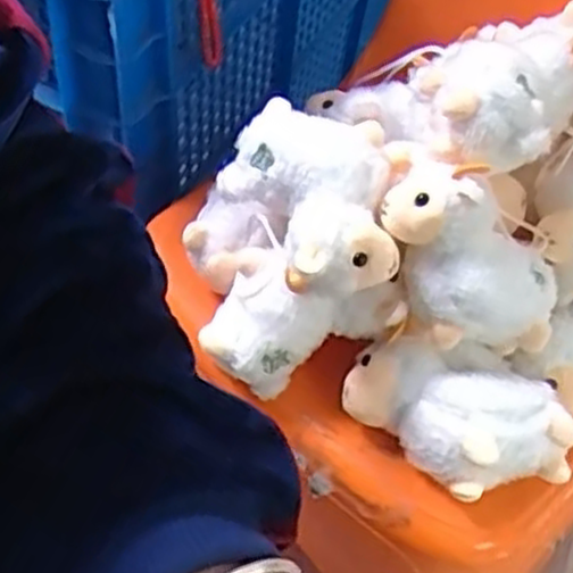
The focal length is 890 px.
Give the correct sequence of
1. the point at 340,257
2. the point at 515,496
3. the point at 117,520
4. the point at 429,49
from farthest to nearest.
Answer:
the point at 429,49 → the point at 515,496 → the point at 340,257 → the point at 117,520

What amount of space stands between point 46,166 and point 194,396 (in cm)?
10.4

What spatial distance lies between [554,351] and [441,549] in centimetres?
13.4

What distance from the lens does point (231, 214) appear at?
1.737 ft

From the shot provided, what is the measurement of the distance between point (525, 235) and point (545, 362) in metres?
0.077

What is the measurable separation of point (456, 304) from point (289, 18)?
0.362 meters

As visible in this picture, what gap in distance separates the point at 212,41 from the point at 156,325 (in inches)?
13.34

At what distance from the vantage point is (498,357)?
539 mm

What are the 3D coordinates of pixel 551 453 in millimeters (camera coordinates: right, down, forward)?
(148, 92, 502)

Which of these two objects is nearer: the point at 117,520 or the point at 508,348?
the point at 117,520

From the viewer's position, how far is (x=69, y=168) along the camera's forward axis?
0.330m

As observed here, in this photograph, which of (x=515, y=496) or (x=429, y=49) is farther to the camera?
(x=429, y=49)

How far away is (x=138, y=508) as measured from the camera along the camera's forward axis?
24.9 cm

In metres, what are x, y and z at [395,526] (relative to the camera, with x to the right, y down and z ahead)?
(0.061, 0.135, 0.510)

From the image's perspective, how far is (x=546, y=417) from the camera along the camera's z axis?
19.63 inches

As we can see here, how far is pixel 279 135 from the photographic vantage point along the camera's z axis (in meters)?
0.496

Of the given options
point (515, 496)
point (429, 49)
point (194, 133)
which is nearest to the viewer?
point (515, 496)

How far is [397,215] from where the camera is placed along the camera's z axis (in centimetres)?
47.5

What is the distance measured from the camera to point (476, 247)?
472 millimetres

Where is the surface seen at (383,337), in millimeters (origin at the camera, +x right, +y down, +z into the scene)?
(56, 29, 515)

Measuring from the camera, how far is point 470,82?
0.466 m

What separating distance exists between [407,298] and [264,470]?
0.252 meters

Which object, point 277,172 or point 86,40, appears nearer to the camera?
point 277,172
